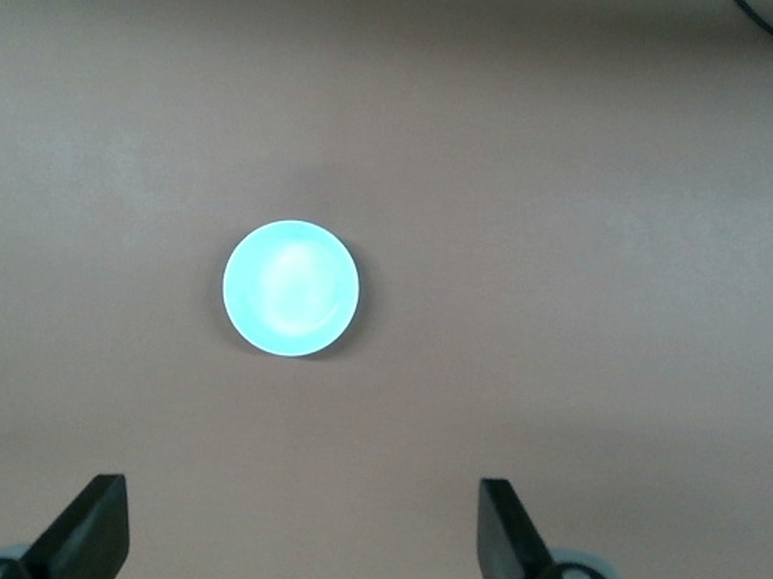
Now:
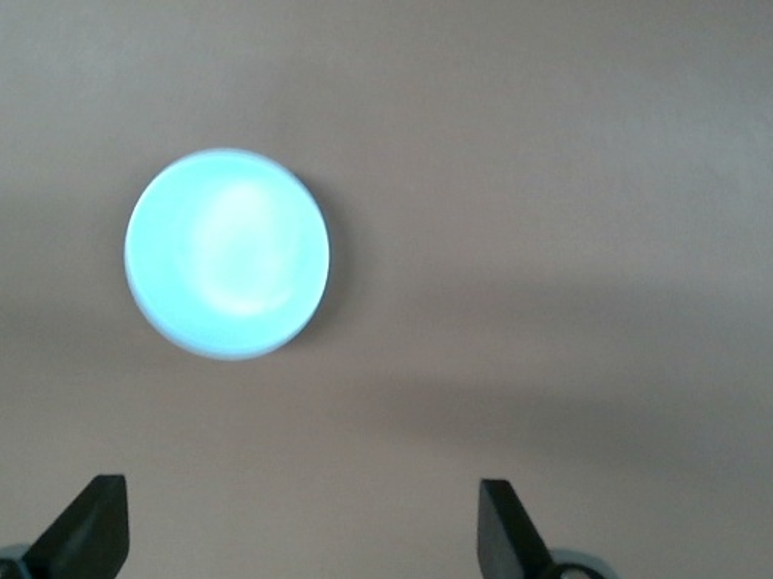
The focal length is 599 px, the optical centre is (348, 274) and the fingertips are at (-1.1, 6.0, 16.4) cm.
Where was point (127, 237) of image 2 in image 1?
[224, 277]
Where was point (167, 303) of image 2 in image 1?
[245, 321]
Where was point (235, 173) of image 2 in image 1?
[296, 236]
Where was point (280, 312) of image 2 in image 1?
[322, 329]
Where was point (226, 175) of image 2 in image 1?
[290, 237]
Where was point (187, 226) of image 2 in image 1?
[261, 271]
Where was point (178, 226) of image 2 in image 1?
[255, 271]
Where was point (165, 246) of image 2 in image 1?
[246, 284]
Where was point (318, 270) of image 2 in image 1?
[350, 301]
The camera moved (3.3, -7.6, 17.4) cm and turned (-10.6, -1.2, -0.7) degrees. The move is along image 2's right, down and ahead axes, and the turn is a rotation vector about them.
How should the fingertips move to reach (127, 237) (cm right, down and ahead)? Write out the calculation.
Match in image 1: (224, 277)
Lens distortion: small
Without the rotation = (224, 277) rotated by (10.6, 1.2, 0.7) degrees = (236, 164)
Shift in x = 236 - 127 = 109 px
Pixels from centre = 236 - 348 = -112 px
Depth = (focal length · move right - pixels from centre · move ahead) / shift = (599 · 3.3 - (-112) · 17.4) / 109 = (1976.7 - (-1948.8)) / 109 = 3925.5 / 109 = 36.0 cm
Right of the camera = (x - centre x) · depth / focal length = (127 - 348) · 36.0 / 599 = -13.3 cm
Down from the camera = (y - centre y) · depth / focal length = (237 - 274) · 36.0 / 599 = -2.2 cm
Offset = (right, down, depth) - fingertips = (-13.3, -2.2, 36.0) - (-1.1, 6.0, 16.4) = (-12.2, -8.2, 19.6) cm
Would closing now pinch that exact spot? no
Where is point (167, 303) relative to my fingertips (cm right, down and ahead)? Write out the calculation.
Match in image 1: (245, 321)
Lens distortion: small
Without the rotation = (245, 321) rotated by (10.6, 1.2, 0.7) degrees = (258, 209)
Shift in y = 209 - 303 = -94 px
Pixels from centre = 209 - 274 = -65 px
Depth = (focal length · move down - pixels from centre · move ahead) / shift = (599 · (-7.6) - (-65) · 17.4) / (-94) = (-4552.4 - (-1131)) / (-94) = -3421.4 / (-94) = 36.4 cm
Right of the camera = (x - centre x) · depth / focal length = (167 - 348) · 36.4 / 599 = -11.0 cm
Down from the camera = (y - centre y) · depth / focal length = (303 - 274) · 36.4 / 599 = 1.8 cm
Offset = (right, down, depth) - fingertips = (-11.0, 1.8, 36.4) - (-1.1, 6.0, 16.4) = (-9.9, -4.2, 20.0) cm
Would closing now pinch that exact spot? no
